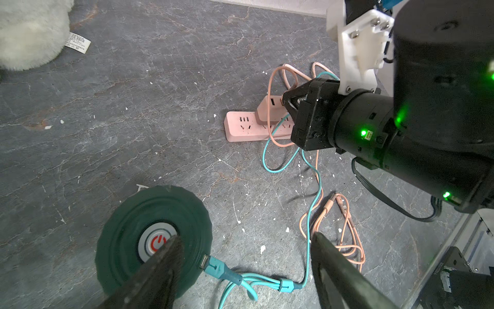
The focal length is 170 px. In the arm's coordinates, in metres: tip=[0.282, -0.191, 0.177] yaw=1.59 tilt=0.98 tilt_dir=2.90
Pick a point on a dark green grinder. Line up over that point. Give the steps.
Dark green grinder: at (152, 241)
Spot straight below the gripper: (202, 242)
Gap right in the image: about -0.052 m
Gap up in the image: about 0.002 m
Image right, in the arm's axes = (cos(yaw), sin(yaw)) = (cos(1.59), sin(1.59)) = (-0.019, 1.000)
Image up, in the arm's axes = (-sin(yaw), cos(yaw)) = (-1.000, -0.019)
Move = gap right * image right + gap up * image up = -0.052 * (-0.019, 1.000) + 0.002 * (-1.000, -0.019) = (-0.001, -0.052) m
New position = tip + move = (0.282, -0.191) + (-0.001, -0.052) = (0.281, -0.243) m
Distance to move = sqrt((-0.001)^2 + (-0.052)^2) = 0.052 m
Already lined up (within 0.02 m)? 0.052 >= 0.02, so no
